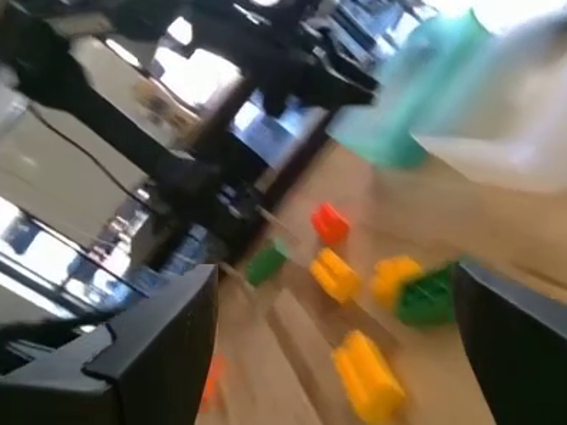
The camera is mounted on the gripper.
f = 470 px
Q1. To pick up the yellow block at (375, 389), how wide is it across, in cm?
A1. Around 3.5 cm, I'd say.

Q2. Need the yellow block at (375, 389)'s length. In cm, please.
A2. It measures roughly 6.8 cm.

